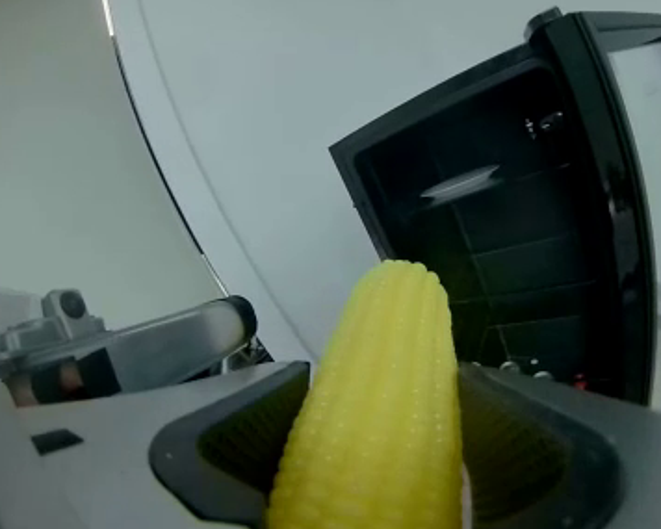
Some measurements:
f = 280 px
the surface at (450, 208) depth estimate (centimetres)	66.5
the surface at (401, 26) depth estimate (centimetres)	88.9
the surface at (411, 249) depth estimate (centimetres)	51.5
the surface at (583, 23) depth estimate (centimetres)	13.4
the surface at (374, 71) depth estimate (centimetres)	88.1
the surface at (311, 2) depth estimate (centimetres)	78.5
